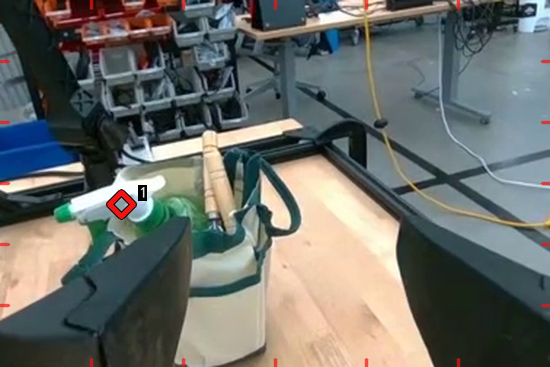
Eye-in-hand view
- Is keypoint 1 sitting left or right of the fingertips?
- Left
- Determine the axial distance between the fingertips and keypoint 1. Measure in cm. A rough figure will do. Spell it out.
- Twenty-seven centimetres
